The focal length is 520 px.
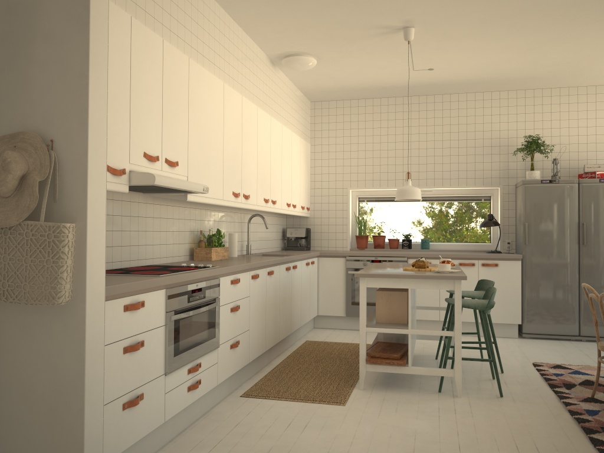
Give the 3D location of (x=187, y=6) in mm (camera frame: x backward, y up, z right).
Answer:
(-3489, 1444, -761)

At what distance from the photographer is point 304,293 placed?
18.6ft

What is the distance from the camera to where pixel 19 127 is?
2120 mm

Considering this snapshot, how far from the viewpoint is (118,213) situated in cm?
328

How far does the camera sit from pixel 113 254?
10.6 feet

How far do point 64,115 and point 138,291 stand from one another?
0.88 meters

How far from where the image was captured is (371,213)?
6.90 meters

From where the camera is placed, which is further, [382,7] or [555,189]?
[555,189]

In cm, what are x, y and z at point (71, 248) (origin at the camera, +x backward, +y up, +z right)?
(-201, -10, -89)

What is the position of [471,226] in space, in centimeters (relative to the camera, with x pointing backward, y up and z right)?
(-659, -4, 214)

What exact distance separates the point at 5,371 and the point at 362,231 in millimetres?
5070

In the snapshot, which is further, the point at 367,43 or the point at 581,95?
the point at 581,95

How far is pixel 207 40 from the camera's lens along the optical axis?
3.80 metres

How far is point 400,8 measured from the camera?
4047mm

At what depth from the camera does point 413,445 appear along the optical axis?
2.86 m

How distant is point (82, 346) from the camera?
2.03m

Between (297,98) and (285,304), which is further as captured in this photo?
(297,98)

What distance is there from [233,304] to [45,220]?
1773 millimetres

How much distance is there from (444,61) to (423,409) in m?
3.46

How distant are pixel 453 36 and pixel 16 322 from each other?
13.4 feet

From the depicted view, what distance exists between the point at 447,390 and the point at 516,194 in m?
3.20

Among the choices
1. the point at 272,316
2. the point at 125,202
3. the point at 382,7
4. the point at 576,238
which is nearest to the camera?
the point at 125,202

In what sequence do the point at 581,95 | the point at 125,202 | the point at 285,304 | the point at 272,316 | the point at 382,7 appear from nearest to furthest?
the point at 125,202
the point at 382,7
the point at 272,316
the point at 285,304
the point at 581,95
